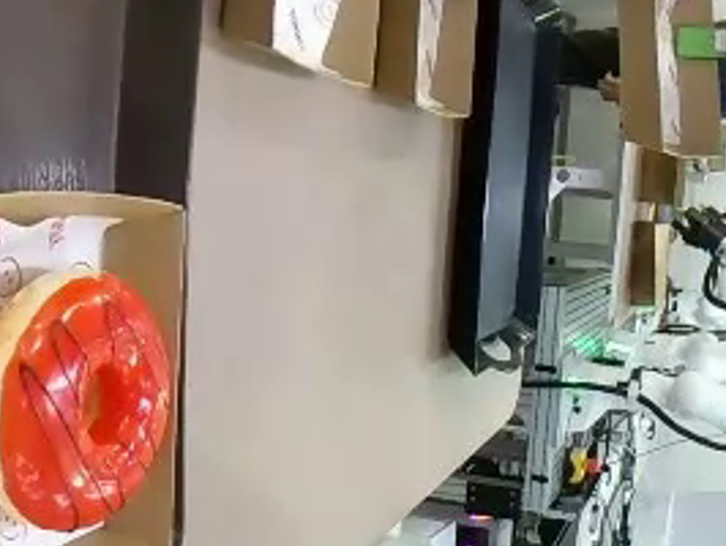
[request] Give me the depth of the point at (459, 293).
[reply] 89.7 cm from the camera.
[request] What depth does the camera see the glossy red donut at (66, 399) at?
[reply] Around 32.3 cm.
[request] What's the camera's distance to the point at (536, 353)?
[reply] Maybe 266.9 cm.
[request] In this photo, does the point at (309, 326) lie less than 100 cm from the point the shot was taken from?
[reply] Yep.
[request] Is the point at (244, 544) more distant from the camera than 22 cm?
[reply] Yep.
